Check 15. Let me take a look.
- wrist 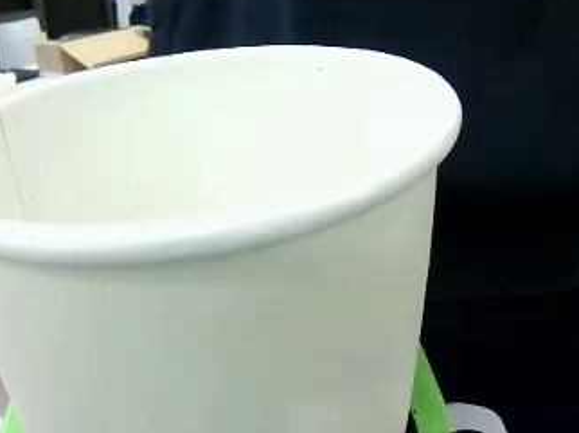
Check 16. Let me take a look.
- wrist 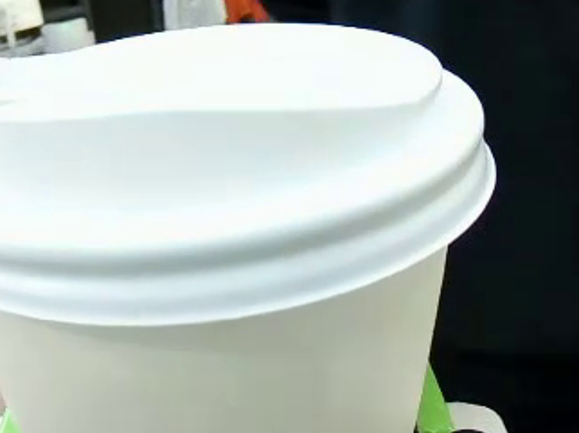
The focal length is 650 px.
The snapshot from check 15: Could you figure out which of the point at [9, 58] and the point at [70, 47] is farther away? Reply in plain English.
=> I'd go with the point at [9, 58].
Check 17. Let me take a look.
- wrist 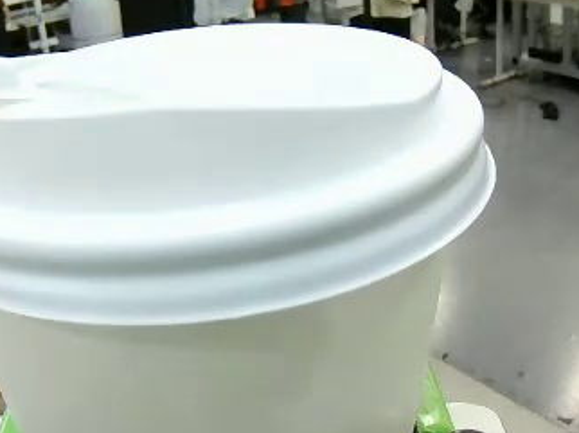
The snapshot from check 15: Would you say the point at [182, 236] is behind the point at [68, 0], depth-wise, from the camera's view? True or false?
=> false
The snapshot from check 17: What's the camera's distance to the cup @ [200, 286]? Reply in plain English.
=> Roughly 0.06 metres from the viewpoint.
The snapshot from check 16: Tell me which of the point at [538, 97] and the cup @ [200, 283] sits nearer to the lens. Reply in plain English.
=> The closer one is the cup @ [200, 283].
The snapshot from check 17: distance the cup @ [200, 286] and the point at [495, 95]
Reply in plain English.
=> Roughly 4.86 metres.
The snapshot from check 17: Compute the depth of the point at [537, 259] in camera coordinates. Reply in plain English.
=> About 2.61 metres from the camera.
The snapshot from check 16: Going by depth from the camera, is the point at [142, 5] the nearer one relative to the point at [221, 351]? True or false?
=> false
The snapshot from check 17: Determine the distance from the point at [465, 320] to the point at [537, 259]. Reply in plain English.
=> About 0.55 metres.
